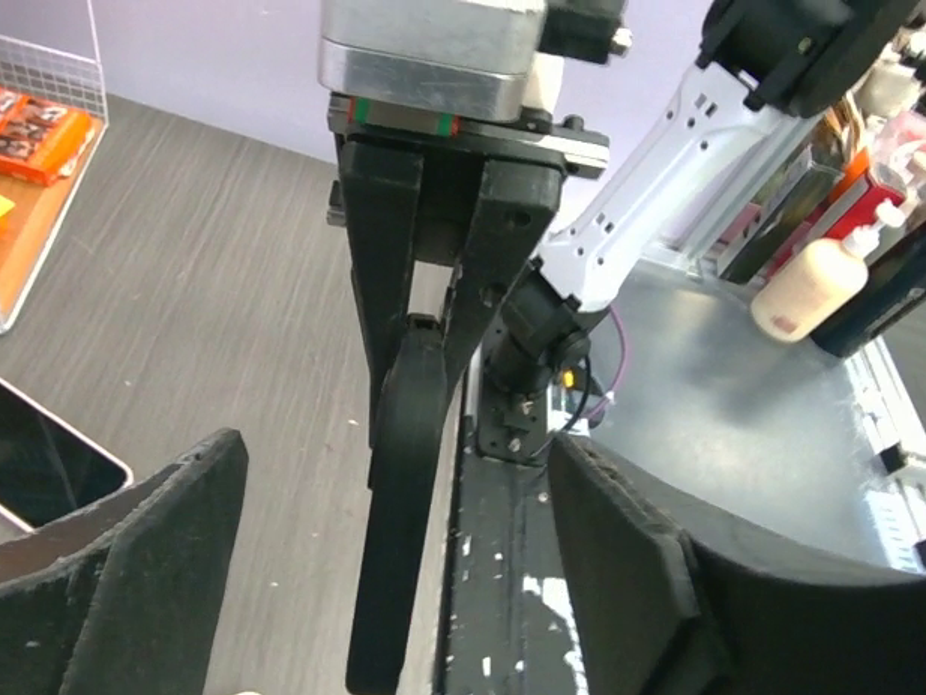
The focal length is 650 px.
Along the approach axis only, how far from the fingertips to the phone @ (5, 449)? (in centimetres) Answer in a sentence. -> Projected onto the approach axis, the distance from the fingertips to the phone @ (5, 449) comes to 17.7 centimetres.
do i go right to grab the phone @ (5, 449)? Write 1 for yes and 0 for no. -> 0
